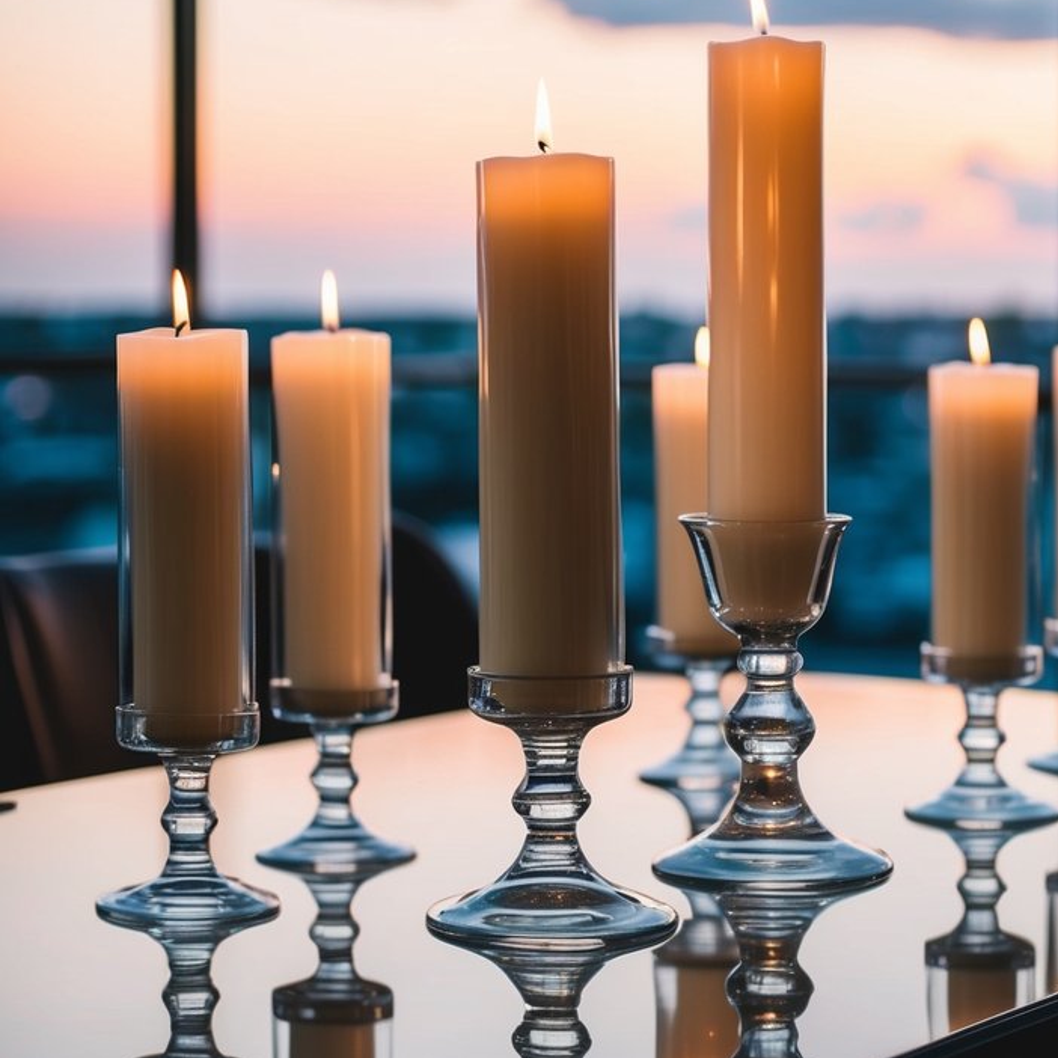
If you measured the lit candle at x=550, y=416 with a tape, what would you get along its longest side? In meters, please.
0.22 metres
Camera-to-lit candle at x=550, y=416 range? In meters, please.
1.28 metres
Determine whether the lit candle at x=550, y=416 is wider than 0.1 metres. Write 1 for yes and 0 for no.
0
